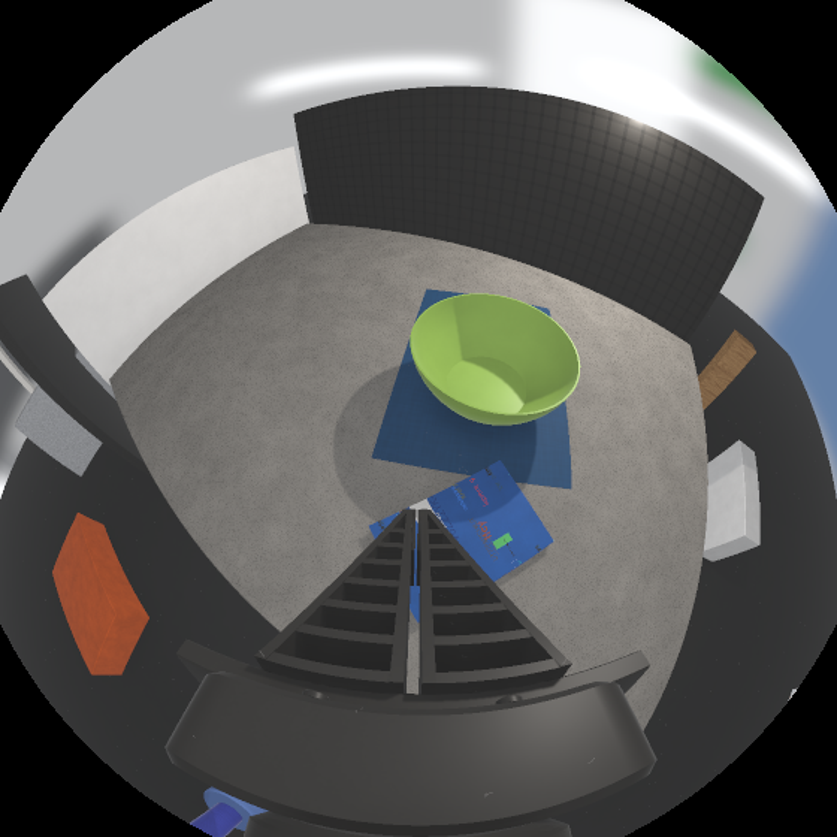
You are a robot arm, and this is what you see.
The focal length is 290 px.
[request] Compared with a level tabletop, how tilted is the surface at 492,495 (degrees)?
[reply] 0 degrees
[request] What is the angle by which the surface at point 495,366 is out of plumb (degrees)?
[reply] 88 degrees
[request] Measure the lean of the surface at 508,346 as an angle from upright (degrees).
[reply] 36 degrees
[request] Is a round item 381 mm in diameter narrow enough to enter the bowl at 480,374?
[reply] no
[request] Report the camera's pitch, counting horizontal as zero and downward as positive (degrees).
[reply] 57 degrees
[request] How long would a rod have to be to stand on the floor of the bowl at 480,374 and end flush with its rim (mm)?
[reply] 88 mm
